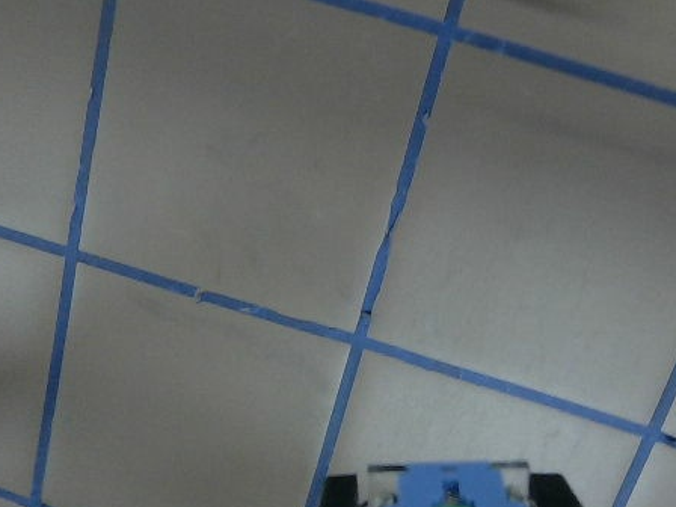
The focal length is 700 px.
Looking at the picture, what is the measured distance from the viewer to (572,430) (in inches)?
21.25

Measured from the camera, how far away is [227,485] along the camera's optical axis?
60.9 centimetres

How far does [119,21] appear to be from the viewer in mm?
520

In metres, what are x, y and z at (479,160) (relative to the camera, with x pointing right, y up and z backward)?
(0.102, 0.067, -0.499)

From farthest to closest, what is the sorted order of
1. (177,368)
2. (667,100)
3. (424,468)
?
(177,368)
(667,100)
(424,468)

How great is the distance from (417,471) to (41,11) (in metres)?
0.491

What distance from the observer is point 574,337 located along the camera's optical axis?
0.520 m

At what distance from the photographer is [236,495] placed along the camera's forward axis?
0.610m

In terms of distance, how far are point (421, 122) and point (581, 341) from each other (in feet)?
0.676

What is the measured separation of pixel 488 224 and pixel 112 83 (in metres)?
0.297

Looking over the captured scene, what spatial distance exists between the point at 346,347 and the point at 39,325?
257 mm

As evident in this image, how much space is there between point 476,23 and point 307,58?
12.1 centimetres

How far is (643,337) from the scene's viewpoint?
0.510 metres

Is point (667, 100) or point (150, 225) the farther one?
point (150, 225)

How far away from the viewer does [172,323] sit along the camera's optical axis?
1.896 ft

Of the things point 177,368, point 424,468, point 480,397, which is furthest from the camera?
point 177,368

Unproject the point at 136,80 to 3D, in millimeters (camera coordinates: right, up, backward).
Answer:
(-148, 127, -530)

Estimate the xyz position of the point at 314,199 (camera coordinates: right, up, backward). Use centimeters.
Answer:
(-1.7, 4.0, -53.0)

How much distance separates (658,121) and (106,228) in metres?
0.422

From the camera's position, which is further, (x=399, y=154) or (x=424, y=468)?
(x=399, y=154)

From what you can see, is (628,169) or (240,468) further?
(240,468)

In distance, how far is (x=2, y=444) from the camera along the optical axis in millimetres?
639

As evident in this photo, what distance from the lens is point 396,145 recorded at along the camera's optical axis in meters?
0.508
